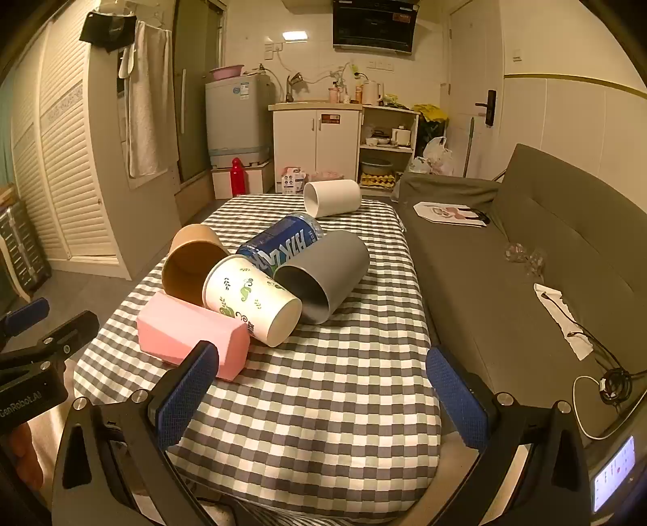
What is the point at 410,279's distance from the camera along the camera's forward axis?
328 millimetres

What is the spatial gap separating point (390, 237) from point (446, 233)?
604 mm

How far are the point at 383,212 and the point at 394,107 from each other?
183.9cm

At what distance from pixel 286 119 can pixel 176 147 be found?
35.55 inches

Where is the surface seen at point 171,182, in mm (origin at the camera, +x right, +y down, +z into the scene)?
(-1027, -602, 1380)

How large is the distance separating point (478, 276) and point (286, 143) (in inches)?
70.47

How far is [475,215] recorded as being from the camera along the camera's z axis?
40.83 inches

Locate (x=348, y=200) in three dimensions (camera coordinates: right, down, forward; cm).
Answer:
(4.8, -14.0, 47.1)

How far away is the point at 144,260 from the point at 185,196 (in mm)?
655

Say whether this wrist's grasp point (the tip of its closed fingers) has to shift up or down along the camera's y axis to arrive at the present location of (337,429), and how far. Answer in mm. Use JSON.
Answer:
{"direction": "down", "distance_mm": 87}

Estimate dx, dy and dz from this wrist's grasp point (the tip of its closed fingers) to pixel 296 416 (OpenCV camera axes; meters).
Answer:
(-0.023, 0.080, 0.047)

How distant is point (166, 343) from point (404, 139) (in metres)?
2.269

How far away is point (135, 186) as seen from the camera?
40.28 inches

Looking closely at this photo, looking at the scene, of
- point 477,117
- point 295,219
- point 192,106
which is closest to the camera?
point 295,219

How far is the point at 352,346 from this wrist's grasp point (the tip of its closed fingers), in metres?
0.116

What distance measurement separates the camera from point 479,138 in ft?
4.249

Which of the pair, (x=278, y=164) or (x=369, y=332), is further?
(x=278, y=164)

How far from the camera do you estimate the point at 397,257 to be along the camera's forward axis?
0.370 meters

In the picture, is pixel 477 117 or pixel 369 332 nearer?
pixel 369 332

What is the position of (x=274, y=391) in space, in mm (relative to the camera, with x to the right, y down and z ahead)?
(-42, 103, 195)

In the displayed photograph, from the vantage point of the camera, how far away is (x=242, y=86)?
1.471 meters

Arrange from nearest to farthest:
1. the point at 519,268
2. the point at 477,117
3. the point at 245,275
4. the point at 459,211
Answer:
the point at 245,275 < the point at 519,268 < the point at 459,211 < the point at 477,117

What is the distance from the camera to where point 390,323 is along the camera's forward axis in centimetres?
26.0

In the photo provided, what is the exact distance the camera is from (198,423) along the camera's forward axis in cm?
15.9

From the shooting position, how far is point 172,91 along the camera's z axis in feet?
3.461

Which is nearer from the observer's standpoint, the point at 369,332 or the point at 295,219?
the point at 369,332

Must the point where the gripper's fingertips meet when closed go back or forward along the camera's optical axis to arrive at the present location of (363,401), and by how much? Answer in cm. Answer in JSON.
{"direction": "forward", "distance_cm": 5.9}
